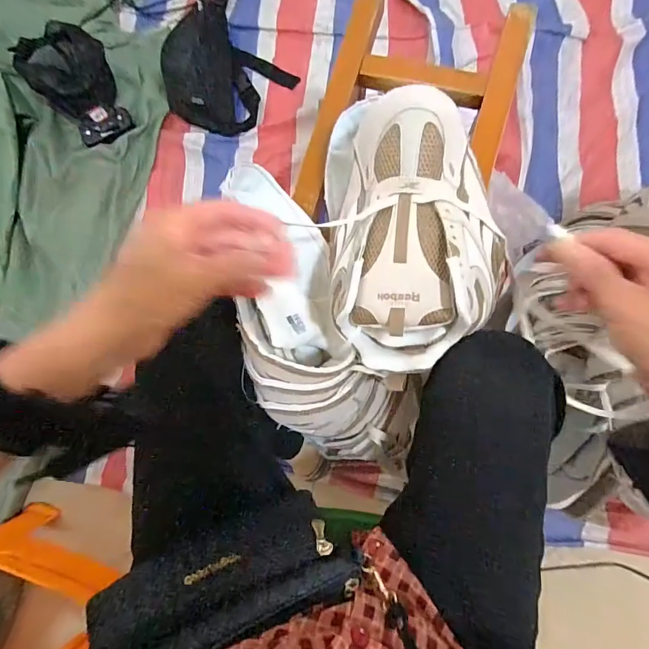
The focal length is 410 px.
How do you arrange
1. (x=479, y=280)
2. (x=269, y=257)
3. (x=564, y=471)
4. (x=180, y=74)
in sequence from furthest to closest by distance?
1. (x=180, y=74)
2. (x=564, y=471)
3. (x=479, y=280)
4. (x=269, y=257)

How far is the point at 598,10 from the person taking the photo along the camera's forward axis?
0.796 metres

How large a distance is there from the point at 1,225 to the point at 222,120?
48.9cm

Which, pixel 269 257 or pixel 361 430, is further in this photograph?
pixel 361 430

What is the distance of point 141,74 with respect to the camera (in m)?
0.836

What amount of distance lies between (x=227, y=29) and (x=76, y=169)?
0.437 m

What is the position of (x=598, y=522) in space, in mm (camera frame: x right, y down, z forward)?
(468, 338, 701)

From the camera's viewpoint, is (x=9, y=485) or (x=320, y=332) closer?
(x=320, y=332)

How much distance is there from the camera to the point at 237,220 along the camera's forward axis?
26.8 cm

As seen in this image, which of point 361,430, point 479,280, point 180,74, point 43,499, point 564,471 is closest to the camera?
point 479,280

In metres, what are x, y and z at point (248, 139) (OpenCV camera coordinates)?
(-0.157, -0.384, 0.841)

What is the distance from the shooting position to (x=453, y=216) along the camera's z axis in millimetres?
333

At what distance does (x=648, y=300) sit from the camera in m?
0.244

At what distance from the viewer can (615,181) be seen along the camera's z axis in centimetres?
77.3

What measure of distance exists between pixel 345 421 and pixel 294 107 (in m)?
0.705

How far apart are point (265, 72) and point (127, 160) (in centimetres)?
34.4

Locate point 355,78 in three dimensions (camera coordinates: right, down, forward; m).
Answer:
(0.038, -0.304, 0.500)

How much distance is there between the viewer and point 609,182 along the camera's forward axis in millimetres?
770

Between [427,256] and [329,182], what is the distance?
0.613 feet

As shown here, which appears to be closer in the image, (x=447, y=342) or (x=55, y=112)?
(x=447, y=342)

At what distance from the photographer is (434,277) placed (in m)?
0.329

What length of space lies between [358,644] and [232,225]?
0.934ft

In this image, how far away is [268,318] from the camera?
0.396m
